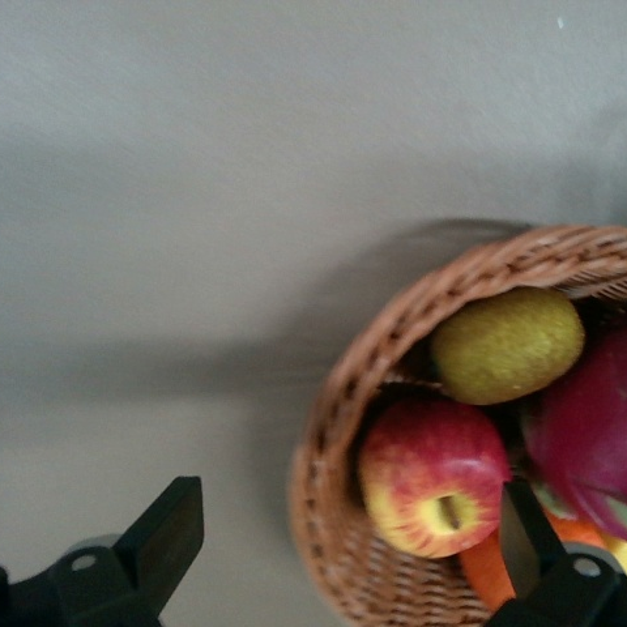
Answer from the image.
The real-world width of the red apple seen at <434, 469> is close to 7 cm.
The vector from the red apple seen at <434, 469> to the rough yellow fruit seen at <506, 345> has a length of 6 cm.
